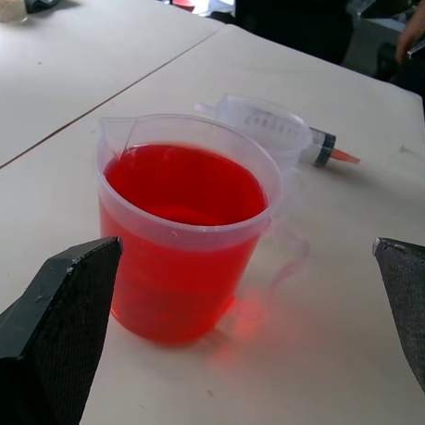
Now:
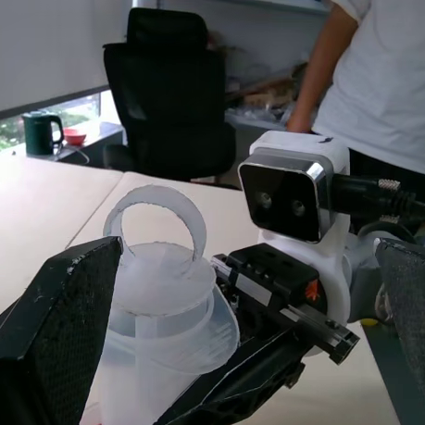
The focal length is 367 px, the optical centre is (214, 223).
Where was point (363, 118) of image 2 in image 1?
out of view
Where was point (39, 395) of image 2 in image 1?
on the gripper
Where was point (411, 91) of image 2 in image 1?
out of view
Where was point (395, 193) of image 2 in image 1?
moved
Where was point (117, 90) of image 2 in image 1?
out of view
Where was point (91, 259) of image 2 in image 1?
on the gripper
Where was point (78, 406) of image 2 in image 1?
on the gripper
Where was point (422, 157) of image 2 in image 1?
out of view
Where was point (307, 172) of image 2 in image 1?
out of view
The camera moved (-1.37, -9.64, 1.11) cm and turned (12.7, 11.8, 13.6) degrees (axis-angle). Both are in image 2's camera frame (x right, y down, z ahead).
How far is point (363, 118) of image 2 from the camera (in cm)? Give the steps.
In image 1: out of view, so can't triangulate
Depth by eye ≈ 91.9 cm
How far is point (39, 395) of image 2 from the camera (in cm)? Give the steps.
In image 1: it moves with the camera, so can't triangulate
Depth by eye ≈ 5.9 cm
